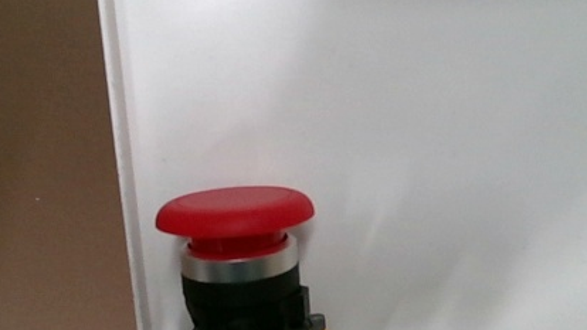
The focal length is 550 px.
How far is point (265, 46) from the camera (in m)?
0.211
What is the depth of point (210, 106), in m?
0.215
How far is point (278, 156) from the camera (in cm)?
21.9
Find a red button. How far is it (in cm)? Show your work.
Position in the image: (230, 221)
Opposite edges: (159, 228), (311, 217)
Size in the image = √((311 - 159)² + (228 - 217)²) = 152 px
Actual size ≈ 4.3 cm
Depth = focal length · actual size / size in the image = 550 · 4.3 / 152 = 15.6 cm
